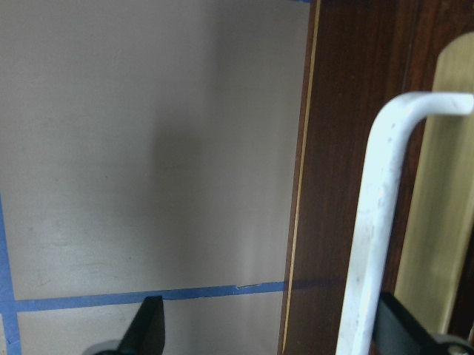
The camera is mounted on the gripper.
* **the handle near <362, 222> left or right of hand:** right
